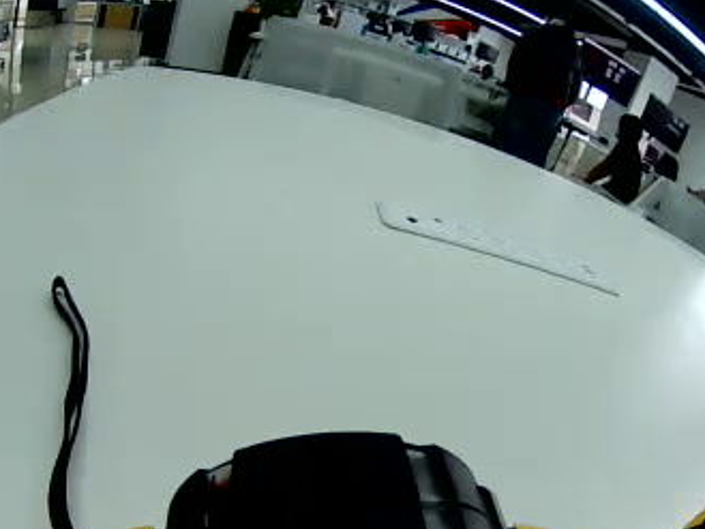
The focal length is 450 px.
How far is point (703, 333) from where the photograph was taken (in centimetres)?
48.2

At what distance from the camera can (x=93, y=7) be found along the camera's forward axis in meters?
4.346

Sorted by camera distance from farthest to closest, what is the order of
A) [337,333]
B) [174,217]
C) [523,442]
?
[174,217] > [337,333] > [523,442]

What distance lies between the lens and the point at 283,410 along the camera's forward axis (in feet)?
0.621

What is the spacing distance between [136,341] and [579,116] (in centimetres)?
380.4

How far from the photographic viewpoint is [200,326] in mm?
219

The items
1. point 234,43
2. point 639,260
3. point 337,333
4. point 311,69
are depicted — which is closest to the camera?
point 337,333

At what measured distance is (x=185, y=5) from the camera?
406.1 cm

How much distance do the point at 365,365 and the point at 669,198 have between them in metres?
1.493

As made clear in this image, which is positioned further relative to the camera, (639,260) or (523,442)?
(639,260)

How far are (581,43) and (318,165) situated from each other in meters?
3.276

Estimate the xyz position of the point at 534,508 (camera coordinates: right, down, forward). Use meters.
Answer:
(0.086, 0.111, 0.176)

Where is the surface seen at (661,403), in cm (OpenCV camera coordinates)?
(25.1, 10.3, 29.0)

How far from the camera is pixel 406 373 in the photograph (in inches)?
9.20

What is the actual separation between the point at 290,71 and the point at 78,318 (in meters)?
0.858

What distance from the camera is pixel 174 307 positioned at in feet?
0.741

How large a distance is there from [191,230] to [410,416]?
19.0cm

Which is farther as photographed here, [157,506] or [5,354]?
[5,354]

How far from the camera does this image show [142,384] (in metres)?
0.177

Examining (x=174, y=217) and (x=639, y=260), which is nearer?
(x=174, y=217)

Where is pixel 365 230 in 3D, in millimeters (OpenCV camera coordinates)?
(10, -29, 374)

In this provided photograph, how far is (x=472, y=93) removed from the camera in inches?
118.76

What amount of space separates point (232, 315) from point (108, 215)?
0.136 metres
